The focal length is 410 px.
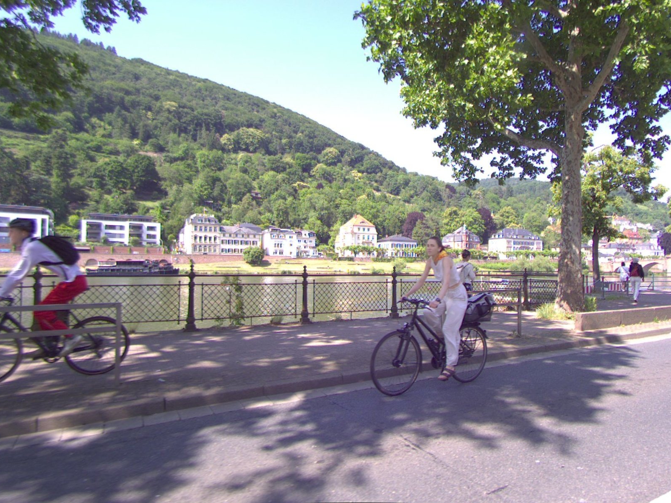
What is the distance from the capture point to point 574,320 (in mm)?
8385

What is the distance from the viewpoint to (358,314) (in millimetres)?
9863

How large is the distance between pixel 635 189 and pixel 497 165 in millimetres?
9385

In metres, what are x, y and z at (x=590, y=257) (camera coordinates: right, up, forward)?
(13.16, -0.30, 20.58)

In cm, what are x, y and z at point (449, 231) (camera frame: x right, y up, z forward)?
(140, 24, 501)

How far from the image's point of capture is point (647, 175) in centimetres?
1900

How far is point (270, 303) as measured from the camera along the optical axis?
31.0ft

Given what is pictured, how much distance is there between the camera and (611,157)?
61.2 feet

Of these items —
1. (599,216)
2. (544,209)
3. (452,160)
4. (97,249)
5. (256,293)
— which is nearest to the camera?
(97,249)

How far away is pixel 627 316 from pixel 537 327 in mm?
3173

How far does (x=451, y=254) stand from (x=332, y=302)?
17.8 feet

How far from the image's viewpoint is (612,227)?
20.0m

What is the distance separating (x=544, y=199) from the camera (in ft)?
72.8

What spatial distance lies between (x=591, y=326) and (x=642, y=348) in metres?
1.40

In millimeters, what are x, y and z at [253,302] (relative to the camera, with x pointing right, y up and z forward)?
(-1813, -1091, 9256)

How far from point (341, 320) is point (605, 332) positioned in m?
5.33

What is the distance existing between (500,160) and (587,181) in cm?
673

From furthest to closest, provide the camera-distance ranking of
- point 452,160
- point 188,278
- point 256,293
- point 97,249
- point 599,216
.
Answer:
point 599,216 → point 452,160 → point 256,293 → point 188,278 → point 97,249

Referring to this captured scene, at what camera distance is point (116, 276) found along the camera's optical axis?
17.2ft

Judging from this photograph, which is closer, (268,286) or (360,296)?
(268,286)

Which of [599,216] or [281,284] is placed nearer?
[281,284]

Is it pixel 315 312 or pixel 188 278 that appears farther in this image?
pixel 315 312

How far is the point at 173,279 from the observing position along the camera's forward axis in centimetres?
854
